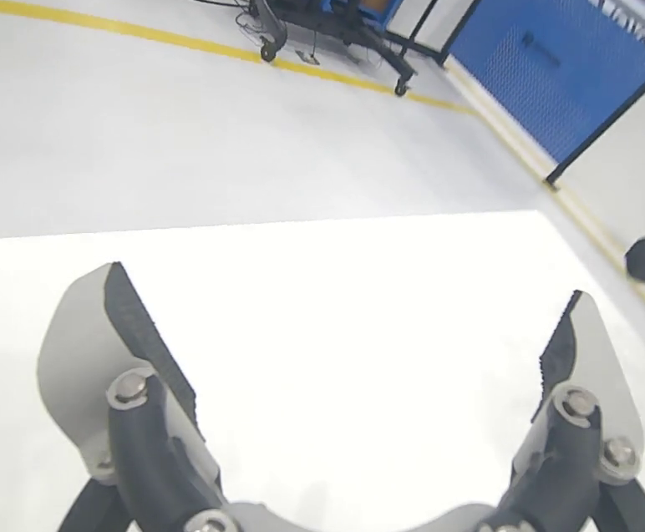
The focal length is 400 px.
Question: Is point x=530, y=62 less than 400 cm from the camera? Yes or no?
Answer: Yes.

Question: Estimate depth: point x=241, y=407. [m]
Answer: Roughly 0.262 m.

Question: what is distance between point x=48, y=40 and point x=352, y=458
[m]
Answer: Roughly 1.699 m.

